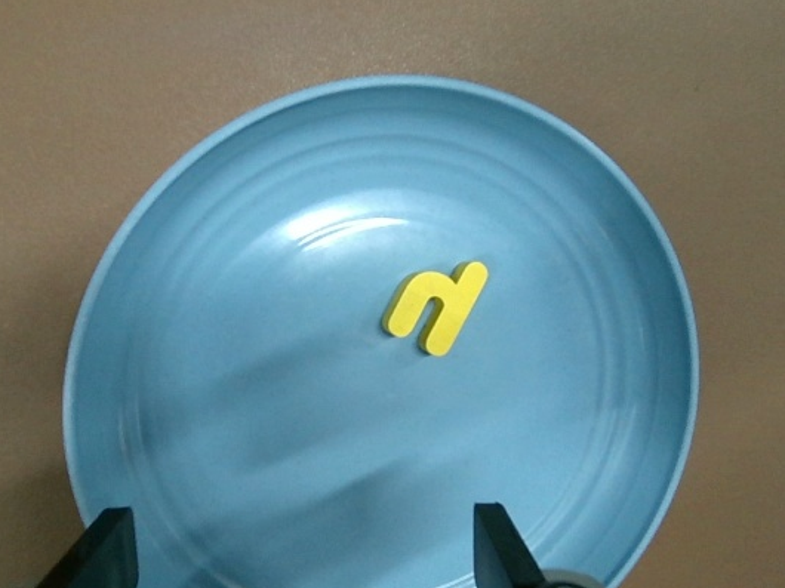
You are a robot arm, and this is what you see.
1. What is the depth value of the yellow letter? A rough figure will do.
Around 19 cm.
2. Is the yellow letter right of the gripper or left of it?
Right.
